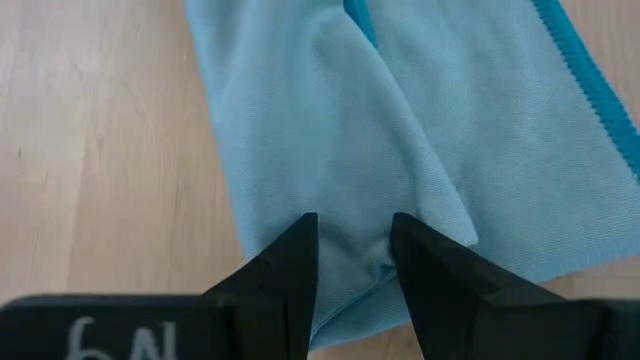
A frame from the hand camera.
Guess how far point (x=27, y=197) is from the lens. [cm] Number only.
13.8
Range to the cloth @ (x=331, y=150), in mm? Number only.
118
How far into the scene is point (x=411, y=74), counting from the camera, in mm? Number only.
120
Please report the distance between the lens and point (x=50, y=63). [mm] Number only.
146
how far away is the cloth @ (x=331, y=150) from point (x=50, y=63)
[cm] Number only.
13.7
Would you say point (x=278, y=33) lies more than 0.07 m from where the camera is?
yes
